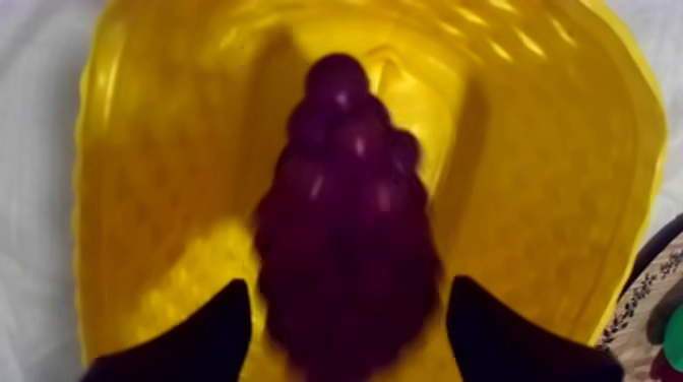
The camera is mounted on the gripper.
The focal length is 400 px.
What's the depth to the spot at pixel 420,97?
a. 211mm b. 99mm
a

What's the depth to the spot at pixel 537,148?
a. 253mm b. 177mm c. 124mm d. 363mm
b

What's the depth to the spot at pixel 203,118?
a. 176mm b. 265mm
a

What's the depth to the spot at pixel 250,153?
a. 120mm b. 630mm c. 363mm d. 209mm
d

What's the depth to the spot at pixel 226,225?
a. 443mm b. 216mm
b

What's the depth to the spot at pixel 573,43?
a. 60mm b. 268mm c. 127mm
c

